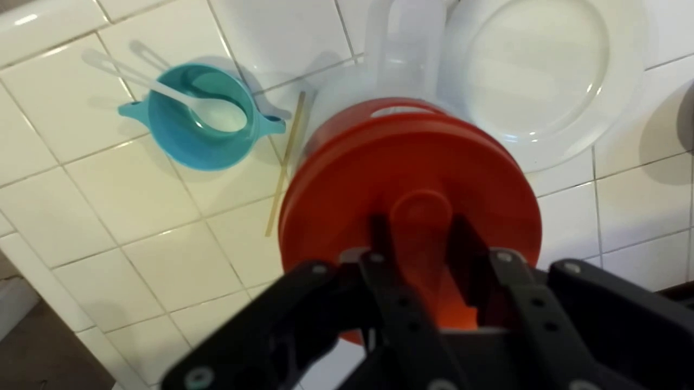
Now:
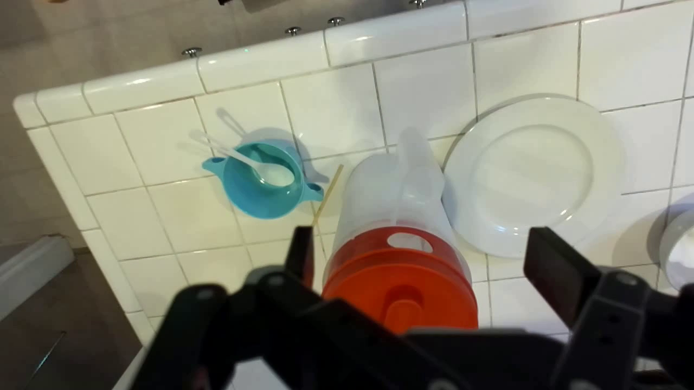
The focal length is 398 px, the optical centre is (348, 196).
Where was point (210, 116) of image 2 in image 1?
[122, 53]
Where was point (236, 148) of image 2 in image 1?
[158, 78]
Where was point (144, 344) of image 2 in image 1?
[108, 368]
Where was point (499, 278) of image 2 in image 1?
hidden
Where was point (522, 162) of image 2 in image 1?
[523, 47]
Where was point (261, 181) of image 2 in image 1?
[203, 125]
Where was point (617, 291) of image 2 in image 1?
on the gripper
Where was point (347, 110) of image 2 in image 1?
[297, 15]
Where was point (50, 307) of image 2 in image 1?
[23, 358]
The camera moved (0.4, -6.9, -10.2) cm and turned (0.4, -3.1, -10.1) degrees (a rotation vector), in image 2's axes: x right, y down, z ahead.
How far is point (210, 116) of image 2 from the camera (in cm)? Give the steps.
In image 1: (122, 53)
Lens distortion: small
With the camera's turn undone = (122, 53) rotated by (-0.4, 3.1, 10.1) degrees = (177, 25)
Disparity in y = 25 − 116 = -91 px
Pixels from centre = 25 − 196 = -171 px
Depth = (focal length × move down − pixels from centre × move ahead) / disparity = (398 × (-6.9) − (-171) × (-10.2)) / (-91) = (-2746.2 − 1744.2) / (-91) = -4490.4 / (-91) = 49.3 cm
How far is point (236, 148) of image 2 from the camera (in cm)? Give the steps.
In image 1: (158, 78)
Lens distortion: small
With the camera's turn undone = (158, 78) rotated by (-0.4, 3.1, 10.1) degrees = (207, 55)
Disparity in y = 55 − 148 = -93 px
Pixels from centre = 55 − 196 = -141 px
Depth = (focal length × move down − pixels from centre × move ahead) / disparity = (398 × (-6.9) − (-141) × (-10.2)) / (-93) = (-2746.2 − 1438.2) / (-93) = -4184.4 / (-93) = 45.0 cm
